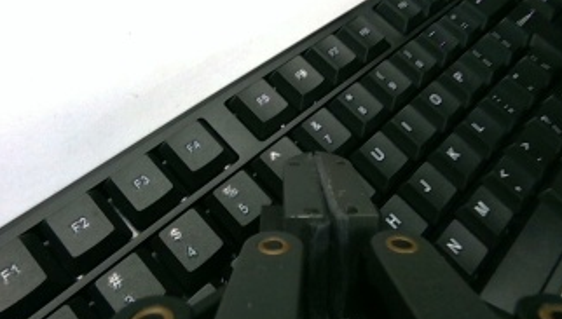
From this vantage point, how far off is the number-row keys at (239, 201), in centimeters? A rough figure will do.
~11 centimeters
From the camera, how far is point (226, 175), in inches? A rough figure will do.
~5 inches
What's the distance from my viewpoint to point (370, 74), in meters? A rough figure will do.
~0.14 meters
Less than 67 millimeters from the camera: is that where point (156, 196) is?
No
